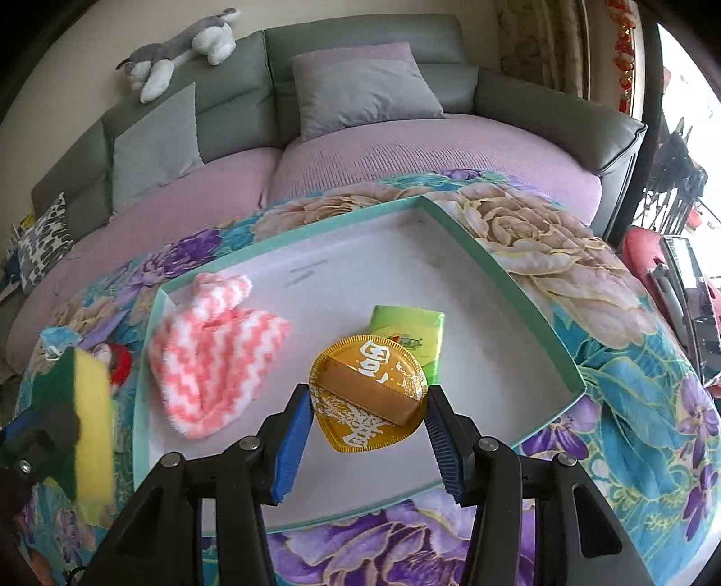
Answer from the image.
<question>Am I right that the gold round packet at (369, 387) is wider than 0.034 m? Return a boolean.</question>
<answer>True</answer>
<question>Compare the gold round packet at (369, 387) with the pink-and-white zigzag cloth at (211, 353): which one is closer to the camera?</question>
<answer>The gold round packet</answer>
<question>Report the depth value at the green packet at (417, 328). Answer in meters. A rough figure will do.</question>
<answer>0.17 m</answer>
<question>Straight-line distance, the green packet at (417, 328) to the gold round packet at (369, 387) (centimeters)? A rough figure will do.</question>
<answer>7 cm</answer>
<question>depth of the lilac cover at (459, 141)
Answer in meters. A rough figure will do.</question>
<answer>0.46 m</answer>
